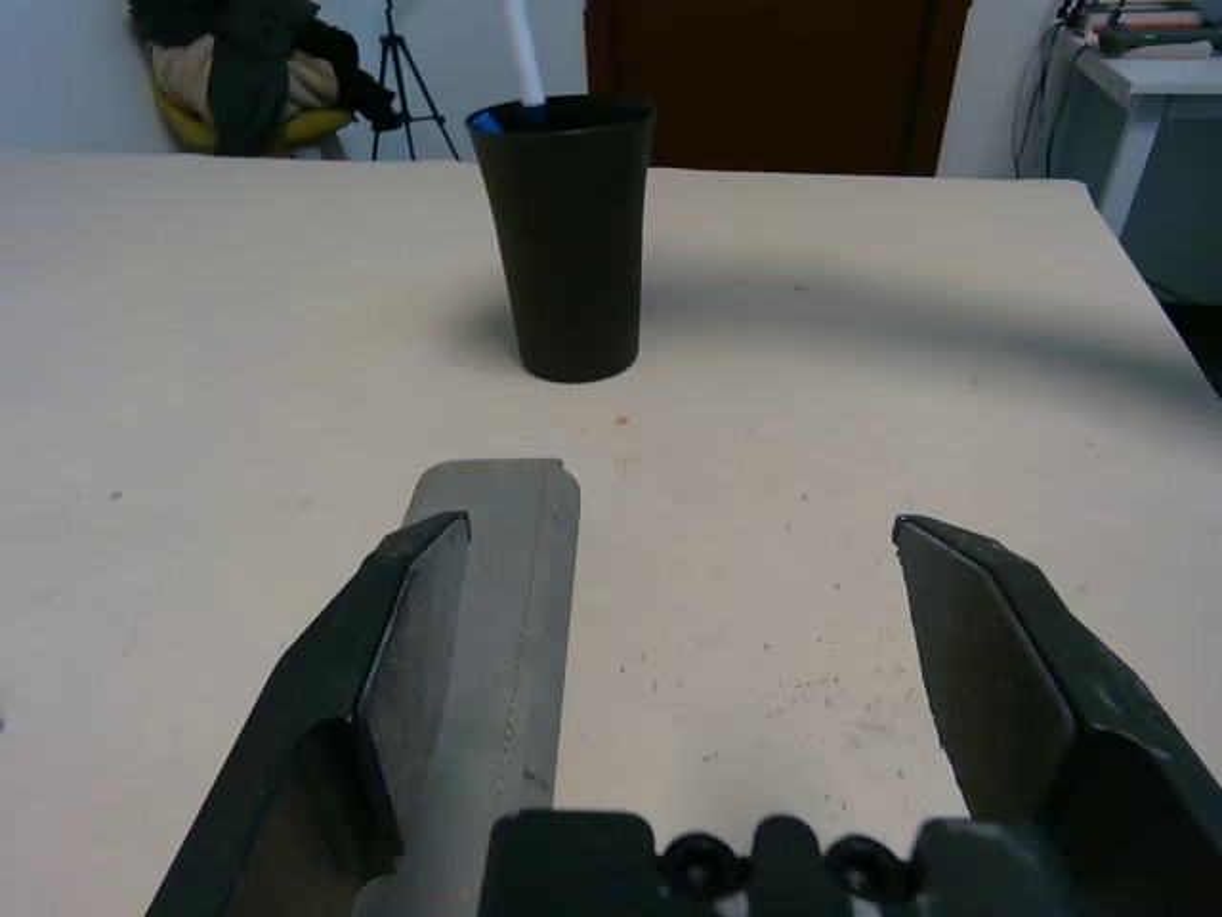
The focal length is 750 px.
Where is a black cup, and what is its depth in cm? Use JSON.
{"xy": [562, 170], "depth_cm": 29.1}
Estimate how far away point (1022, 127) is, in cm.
176.2
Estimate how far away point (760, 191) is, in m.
0.589
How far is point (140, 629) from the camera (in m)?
0.243
